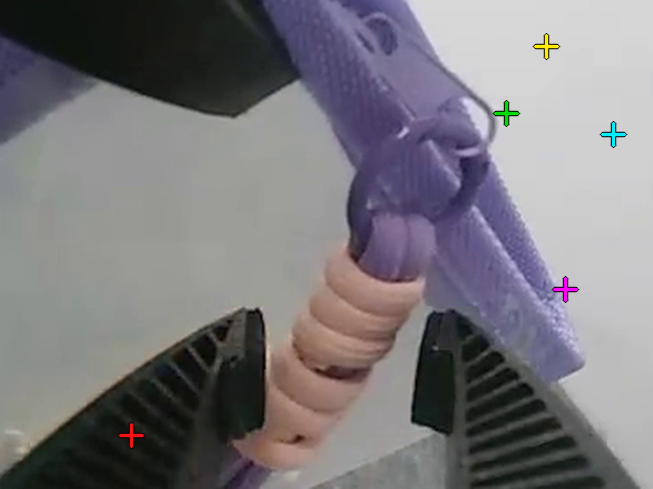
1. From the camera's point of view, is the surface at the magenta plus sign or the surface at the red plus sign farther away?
The surface at the magenta plus sign
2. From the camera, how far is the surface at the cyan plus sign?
50.0 cm
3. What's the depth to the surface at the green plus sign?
54.2 cm
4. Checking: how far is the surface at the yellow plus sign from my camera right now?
51.3 cm
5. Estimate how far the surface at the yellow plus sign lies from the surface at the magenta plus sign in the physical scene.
16.4 cm
